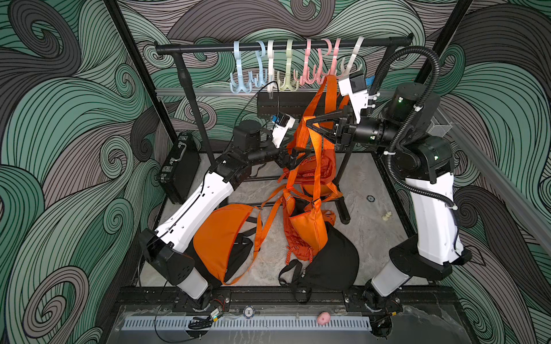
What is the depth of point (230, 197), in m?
1.04
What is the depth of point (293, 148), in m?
0.57
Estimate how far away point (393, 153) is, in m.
0.39
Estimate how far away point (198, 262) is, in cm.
79.1
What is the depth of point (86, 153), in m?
0.64
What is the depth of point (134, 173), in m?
0.87
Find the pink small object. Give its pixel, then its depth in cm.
(323, 318), 69.5 cm
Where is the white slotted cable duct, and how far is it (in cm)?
(345, 323), 71.3 cm
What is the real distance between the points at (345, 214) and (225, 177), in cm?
67.5
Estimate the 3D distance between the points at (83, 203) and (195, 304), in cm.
47.1
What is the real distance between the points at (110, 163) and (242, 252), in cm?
58.9
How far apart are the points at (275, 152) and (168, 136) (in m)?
0.82
